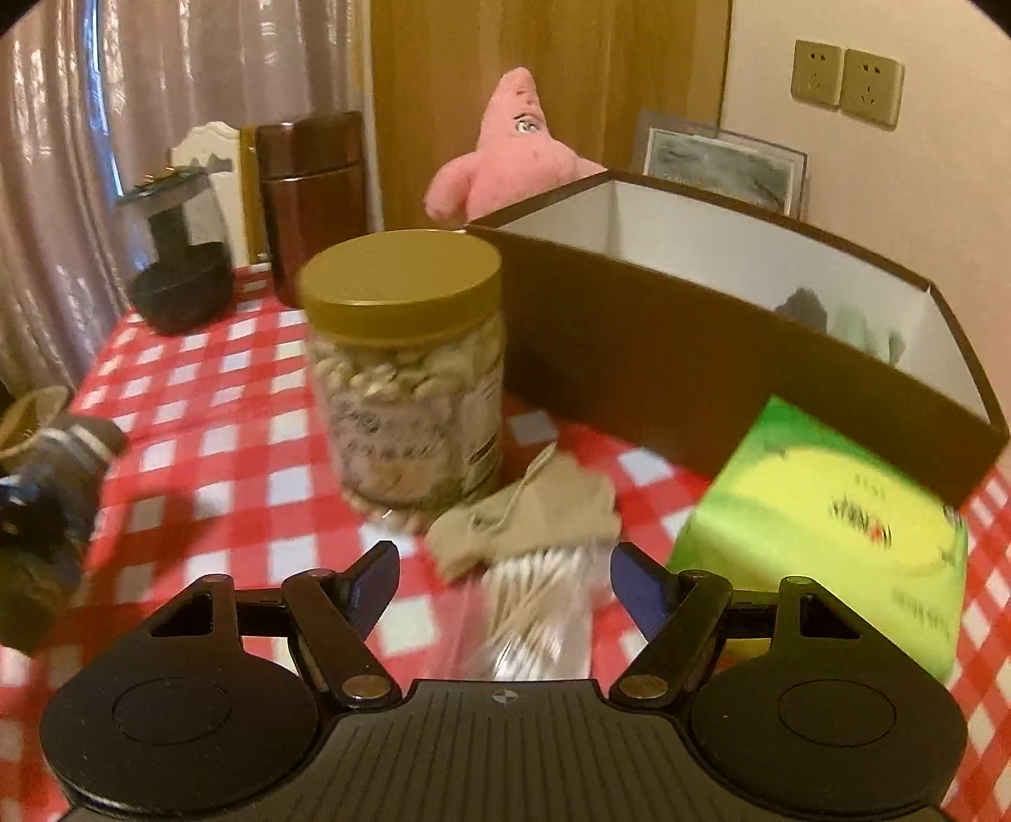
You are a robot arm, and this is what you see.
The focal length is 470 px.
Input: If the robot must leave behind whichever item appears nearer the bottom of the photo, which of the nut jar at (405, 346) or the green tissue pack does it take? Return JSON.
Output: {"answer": "the nut jar"}
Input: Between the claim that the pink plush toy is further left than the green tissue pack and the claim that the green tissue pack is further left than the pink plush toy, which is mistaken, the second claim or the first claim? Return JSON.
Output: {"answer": "the second claim"}
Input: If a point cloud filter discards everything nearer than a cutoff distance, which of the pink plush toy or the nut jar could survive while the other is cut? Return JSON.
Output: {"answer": "the pink plush toy"}
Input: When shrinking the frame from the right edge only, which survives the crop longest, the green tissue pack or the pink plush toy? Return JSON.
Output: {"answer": "the pink plush toy"}
